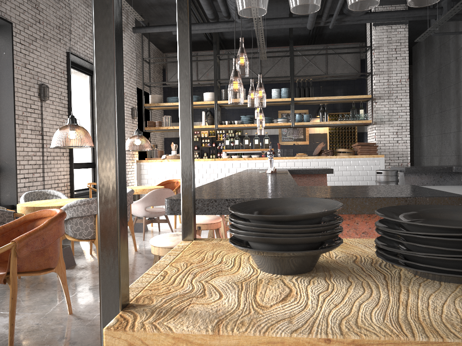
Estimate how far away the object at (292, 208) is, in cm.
91.5
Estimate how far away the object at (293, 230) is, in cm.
91.5
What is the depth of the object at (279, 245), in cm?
91.7
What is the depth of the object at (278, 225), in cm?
91.6
